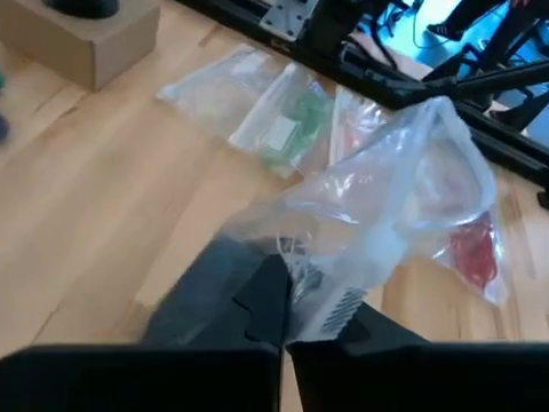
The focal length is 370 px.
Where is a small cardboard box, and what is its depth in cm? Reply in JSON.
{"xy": [87, 49], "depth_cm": 30.8}
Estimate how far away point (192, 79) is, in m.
0.392
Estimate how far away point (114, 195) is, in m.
0.284
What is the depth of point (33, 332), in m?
0.214
